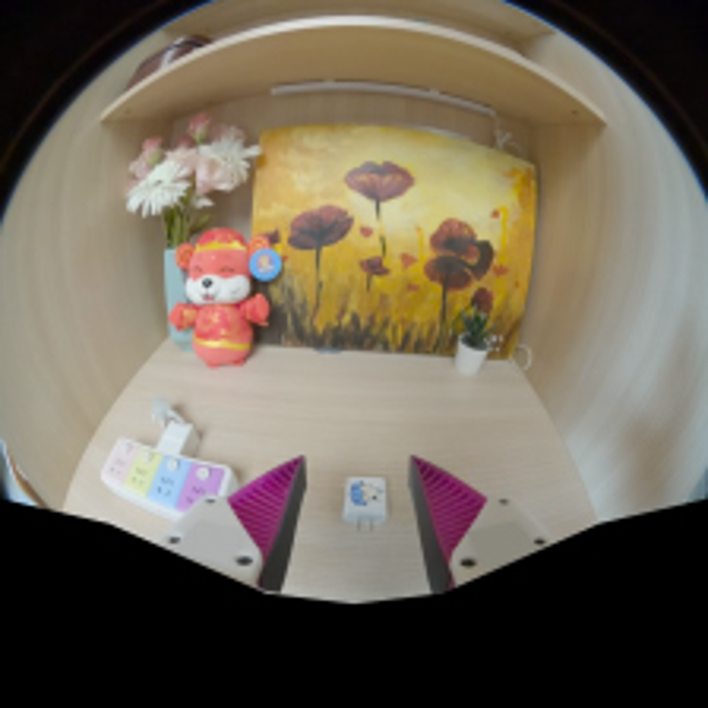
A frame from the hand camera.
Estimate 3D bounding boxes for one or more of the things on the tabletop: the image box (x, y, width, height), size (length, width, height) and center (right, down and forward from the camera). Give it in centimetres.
1. white charger: [341, 477, 48, 54], [4.9, 4.1, 2.9], [1.2, 16.7, 27.4] cm

